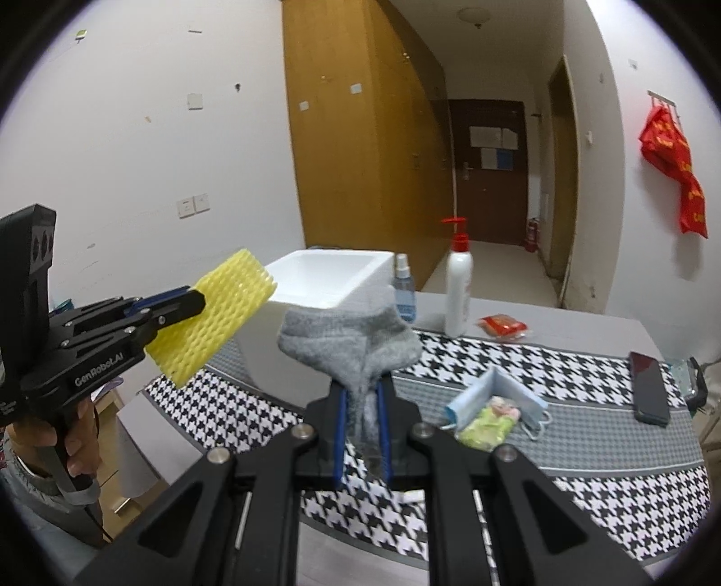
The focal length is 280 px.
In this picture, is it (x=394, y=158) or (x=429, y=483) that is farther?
(x=394, y=158)

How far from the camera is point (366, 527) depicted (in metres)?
0.197

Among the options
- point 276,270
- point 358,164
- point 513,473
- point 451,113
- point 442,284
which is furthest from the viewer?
point 451,113

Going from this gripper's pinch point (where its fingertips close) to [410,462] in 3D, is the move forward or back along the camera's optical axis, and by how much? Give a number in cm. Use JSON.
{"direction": "back", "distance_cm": 6.0}

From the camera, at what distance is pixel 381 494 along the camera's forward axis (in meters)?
0.229

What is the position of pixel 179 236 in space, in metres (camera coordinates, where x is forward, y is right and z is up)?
(1.002, -0.804, 0.309)

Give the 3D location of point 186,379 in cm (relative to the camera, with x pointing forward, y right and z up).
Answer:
(16.4, -12.5, -5.2)

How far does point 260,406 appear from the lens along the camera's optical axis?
13.96 inches

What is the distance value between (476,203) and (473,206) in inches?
2.62

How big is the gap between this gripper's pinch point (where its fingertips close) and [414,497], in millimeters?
178

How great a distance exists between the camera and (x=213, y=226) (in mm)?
1158

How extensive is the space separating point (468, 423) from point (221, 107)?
1.573m

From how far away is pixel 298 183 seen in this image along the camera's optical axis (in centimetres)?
161.4

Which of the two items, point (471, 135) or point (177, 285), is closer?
point (177, 285)

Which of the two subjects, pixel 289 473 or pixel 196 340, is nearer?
pixel 289 473

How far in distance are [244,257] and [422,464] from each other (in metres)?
0.188

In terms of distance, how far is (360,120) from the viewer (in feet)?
4.112

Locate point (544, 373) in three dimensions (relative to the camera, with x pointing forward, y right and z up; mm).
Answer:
(340, 275, -101)

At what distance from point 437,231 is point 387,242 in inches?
53.93

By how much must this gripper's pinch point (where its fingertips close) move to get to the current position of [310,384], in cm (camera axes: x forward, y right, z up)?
(17.9, -6.0, -5.4)

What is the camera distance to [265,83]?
1.156 meters

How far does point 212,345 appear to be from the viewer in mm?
176

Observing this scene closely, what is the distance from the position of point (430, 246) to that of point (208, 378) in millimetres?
2358

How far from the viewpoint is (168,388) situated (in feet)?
1.280

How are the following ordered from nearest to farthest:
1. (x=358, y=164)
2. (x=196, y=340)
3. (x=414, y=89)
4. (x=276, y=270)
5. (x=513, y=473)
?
1. (x=513, y=473)
2. (x=196, y=340)
3. (x=276, y=270)
4. (x=358, y=164)
5. (x=414, y=89)

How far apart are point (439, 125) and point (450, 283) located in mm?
2929

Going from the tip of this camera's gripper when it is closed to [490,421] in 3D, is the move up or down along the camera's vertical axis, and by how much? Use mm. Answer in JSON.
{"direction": "down", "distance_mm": 90}
